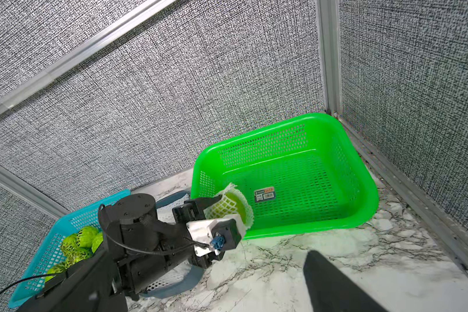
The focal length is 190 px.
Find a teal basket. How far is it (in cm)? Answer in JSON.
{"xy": [49, 255], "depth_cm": 65.6}
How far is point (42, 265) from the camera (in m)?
0.627
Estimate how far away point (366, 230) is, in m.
0.385
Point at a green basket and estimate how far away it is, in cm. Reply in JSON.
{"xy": [299, 157], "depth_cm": 56.2}
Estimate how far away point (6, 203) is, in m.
0.773
